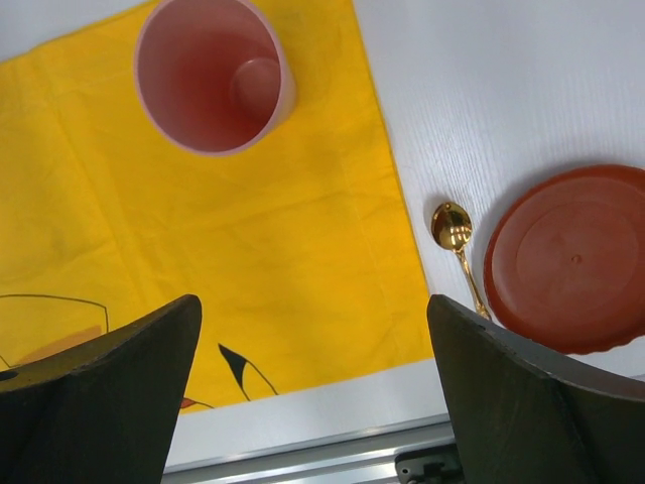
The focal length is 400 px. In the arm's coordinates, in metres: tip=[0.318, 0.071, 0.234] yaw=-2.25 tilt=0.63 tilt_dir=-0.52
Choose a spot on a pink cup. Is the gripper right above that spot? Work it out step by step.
Pink cup: pixel (216, 86)
Spot straight below the gripper: (342, 209)
Error right in the picture ≈ -0.099 m
Error up in the picture ≈ 0.101 m
Picture right, in the arm's axes = (cos(yaw), sin(yaw)) = (cos(-2.25), sin(-2.25)) = (-0.628, -0.778)
Picture up, in the arm's axes = (-sin(yaw), cos(yaw)) = (0.778, -0.628)
Move = error right × picture right + error up × picture up = -0.099 × (-0.628, -0.778) + 0.101 × (0.778, -0.628) = (0.141, 0.014) m
New position = tip + move = (0.318, 0.071) + (0.141, 0.014) = (0.459, 0.085) m
Distance to move = √(0.141² + 0.014²) = 0.142 m
Lined up (within 0.02 m)? 0.142 ≥ 0.02, so no
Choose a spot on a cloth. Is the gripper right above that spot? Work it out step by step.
Cloth: pixel (285, 232)
Spot straight below the gripper: (342, 209)
Error right in the picture ≈ -0.052 m
Error up in the picture ≈ -0.023 m
Picture right, in the arm's axes = (cos(yaw), sin(yaw)) = (cos(-2.25), sin(-2.25)) = (-0.628, -0.778)
Picture up, in the arm's axes = (-sin(yaw), cos(yaw)) = (0.778, -0.628)
Move = error right × picture right + error up × picture up = -0.052 × (-0.628, -0.778) + (-0.023) × (0.778, -0.628) = (0.015, 0.055) m
New position = tip + move = (0.318, 0.071) + (0.015, 0.055) = (0.333, 0.126) m
Distance to move = √(0.015² + 0.055²) = 0.057 m
Lined up (within 0.02 m)? 0.057 ≥ 0.02, so no
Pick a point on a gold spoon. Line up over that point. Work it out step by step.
Gold spoon: pixel (450, 229)
Spot straight below the gripper: (342, 209)
Error right in the picture ≈ 0.094 m
Error up in the picture ≈ -0.011 m
Picture right, in the arm's axes = (cos(yaw), sin(yaw)) = (cos(-2.25), sin(-2.25)) = (-0.628, -0.778)
Picture up, in the arm's axes = (-sin(yaw), cos(yaw)) = (0.778, -0.628)
Move = error right × picture right + error up × picture up = 0.094 × (-0.628, -0.778) + (-0.011) × (0.778, -0.628) = (-0.068, -0.066) m
New position = tip + move = (0.318, 0.071) + (-0.068, -0.066) = (0.250, 0.005) m
Distance to move = √((-0.068)² + (-0.066)²) = 0.095 m
Lined up before the move (within 0.02 m)? 0.095 ≥ 0.02, so no
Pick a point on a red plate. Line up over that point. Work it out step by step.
Red plate: pixel (565, 261)
Spot straight below the gripper: (342, 209)
Error right in the picture ≈ 0.203 m
Error up in the picture ≈ -0.042 m
Picture right, in the arm's axes = (cos(yaw), sin(yaw)) = (cos(-2.25), sin(-2.25)) = (-0.628, -0.778)
Picture up, in the arm's axes = (-sin(yaw), cos(yaw)) = (0.778, -0.628)
Move = error right × picture right + error up × picture up = 0.203 × (-0.628, -0.778) + (-0.042) × (0.778, -0.628) = (-0.160, -0.132) m
New position = tip + move = (0.318, 0.071) + (-0.160, -0.132) = (0.158, -0.061) m
Distance to move = √((-0.160)² + (-0.132)²) = 0.207 m
Lined up before the move (within 0.02 m)? 0.207 ≥ 0.02, so no
